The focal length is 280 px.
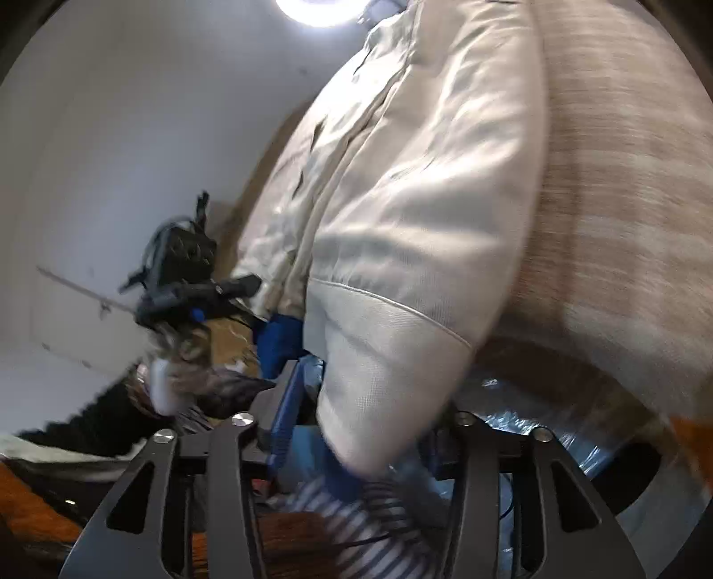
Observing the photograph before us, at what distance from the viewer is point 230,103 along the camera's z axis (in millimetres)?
1753

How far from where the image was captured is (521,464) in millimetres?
67

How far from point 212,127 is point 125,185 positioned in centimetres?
88.7

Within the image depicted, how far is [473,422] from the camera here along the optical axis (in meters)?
0.081

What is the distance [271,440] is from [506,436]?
3.07 inches

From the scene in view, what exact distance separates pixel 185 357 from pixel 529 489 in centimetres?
37.8

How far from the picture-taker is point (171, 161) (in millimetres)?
1738

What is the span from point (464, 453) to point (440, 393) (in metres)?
0.021

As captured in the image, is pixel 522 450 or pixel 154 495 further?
pixel 522 450

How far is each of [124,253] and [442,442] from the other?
106.65 inches

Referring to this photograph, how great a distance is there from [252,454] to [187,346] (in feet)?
1.001

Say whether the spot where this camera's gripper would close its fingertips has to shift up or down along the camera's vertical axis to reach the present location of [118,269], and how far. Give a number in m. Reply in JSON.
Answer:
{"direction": "up", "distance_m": 0.282}

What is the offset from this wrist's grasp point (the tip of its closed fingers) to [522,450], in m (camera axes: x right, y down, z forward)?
(0.055, 0.014, -0.061)

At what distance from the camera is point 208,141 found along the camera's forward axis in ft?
6.043

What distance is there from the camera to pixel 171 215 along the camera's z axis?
1962 mm

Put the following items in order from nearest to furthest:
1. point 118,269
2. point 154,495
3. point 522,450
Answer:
point 154,495, point 522,450, point 118,269

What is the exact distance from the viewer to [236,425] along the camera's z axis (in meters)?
0.082

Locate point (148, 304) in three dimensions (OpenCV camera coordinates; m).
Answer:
(-0.244, 0.009, 0.266)

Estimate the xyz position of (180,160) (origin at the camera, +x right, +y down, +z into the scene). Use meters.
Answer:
(-1.439, -1.133, 1.781)

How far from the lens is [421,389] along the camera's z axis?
0.079 meters

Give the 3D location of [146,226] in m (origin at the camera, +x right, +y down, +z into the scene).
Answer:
(-1.780, -0.606, 1.858)

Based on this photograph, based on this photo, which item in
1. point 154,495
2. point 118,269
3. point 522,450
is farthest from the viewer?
point 118,269

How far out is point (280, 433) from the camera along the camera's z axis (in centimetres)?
8.5

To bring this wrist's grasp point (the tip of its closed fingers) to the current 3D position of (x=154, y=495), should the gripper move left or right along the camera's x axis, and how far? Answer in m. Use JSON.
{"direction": "left", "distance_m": 0.054}

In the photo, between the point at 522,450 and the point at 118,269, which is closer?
the point at 522,450

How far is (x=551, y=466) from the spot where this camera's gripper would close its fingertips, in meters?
0.095

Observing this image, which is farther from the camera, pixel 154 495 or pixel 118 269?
pixel 118 269
